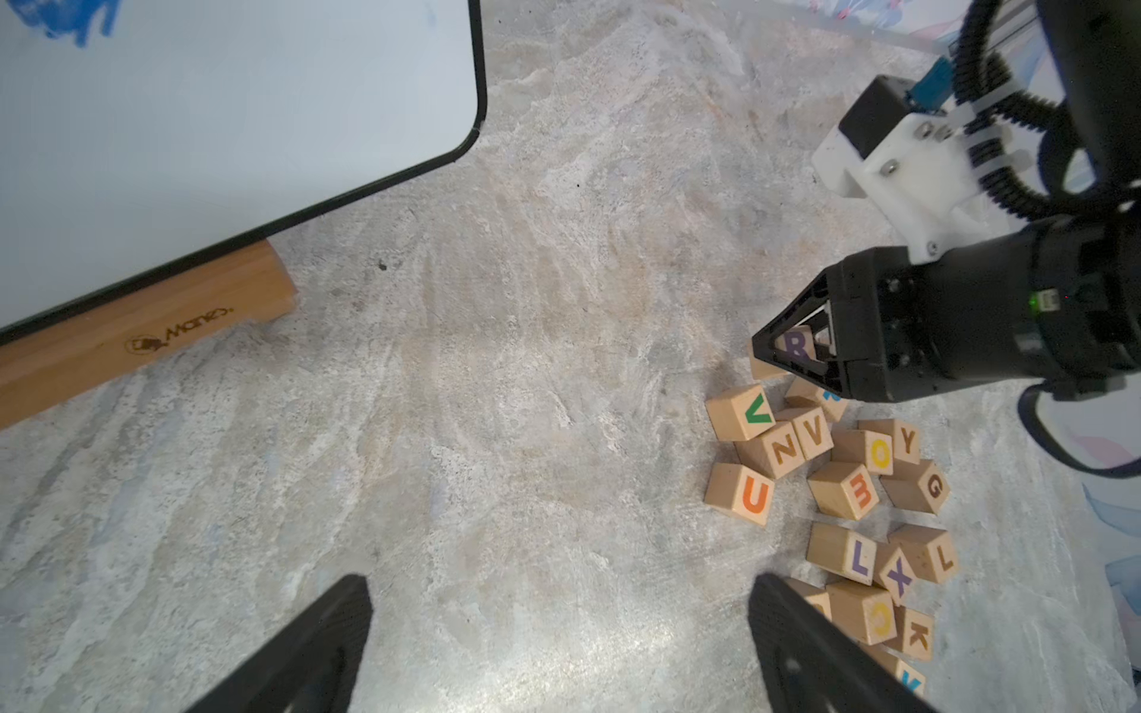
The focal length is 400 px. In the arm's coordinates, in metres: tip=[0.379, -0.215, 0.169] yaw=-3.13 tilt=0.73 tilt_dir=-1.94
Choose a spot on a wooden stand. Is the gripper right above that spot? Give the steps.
Wooden stand: at (140, 328)
Spot straight below the gripper: (480, 504)
Gap right in the picture ~ -0.140 m
Gap up in the picture ~ 0.073 m
Picture right, in the arm's axes = (cos(yaw), sin(yaw)) = (cos(-3.13), sin(-3.13)) = (-1.000, -0.012)
Picture up, in the arm's axes = (-sin(yaw), cos(yaw)) = (0.012, -1.000)
Move = gap right * picture right + gap up * picture up = -0.140 * (-1.000, -0.012) + 0.073 * (0.012, -1.000) = (0.141, -0.071) m
New position = tip + move = (0.379, -0.215) + (0.141, -0.071) = (0.520, -0.286) m
Distance to move = sqrt(0.141**2 + (-0.071)**2) = 0.158 m
Lined up (within 0.02 m)? 0.158 >= 0.02, so no
